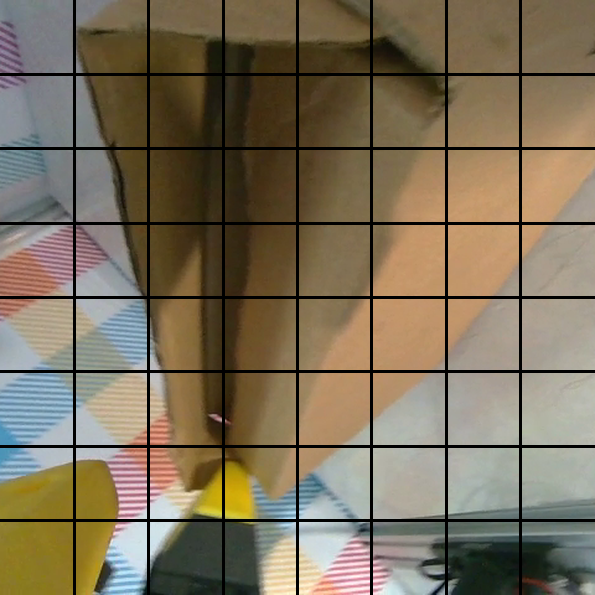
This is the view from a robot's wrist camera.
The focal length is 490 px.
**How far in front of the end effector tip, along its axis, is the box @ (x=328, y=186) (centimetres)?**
Roughly 4.5 cm.

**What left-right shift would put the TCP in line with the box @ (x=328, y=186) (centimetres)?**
0.6 cm left, approximately.

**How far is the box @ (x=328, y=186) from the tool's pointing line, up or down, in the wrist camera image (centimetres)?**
Move 4.6 cm up.

